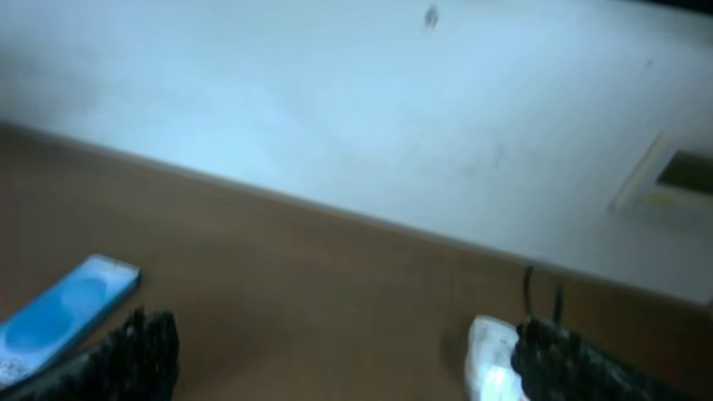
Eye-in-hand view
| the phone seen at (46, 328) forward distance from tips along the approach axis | 21 centimeters. |
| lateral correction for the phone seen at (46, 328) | Left. |
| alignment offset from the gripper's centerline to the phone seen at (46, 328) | Left by 32 centimeters; down by 21 centimeters. |
